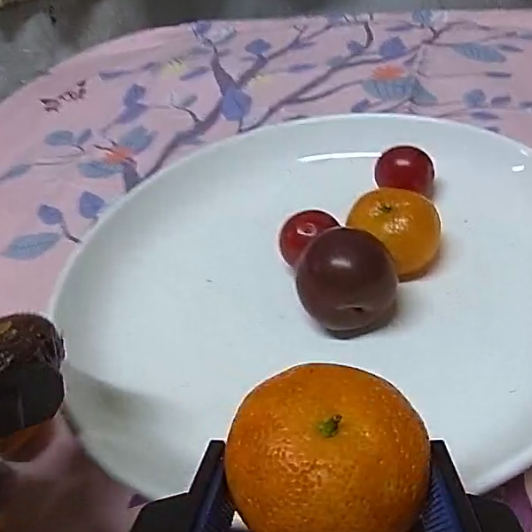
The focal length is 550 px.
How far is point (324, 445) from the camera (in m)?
0.101
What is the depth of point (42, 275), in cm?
30.8
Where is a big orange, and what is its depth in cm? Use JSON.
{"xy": [327, 448], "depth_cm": 10.0}
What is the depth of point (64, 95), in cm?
51.7
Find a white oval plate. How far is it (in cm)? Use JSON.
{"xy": [175, 308], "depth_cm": 25.8}
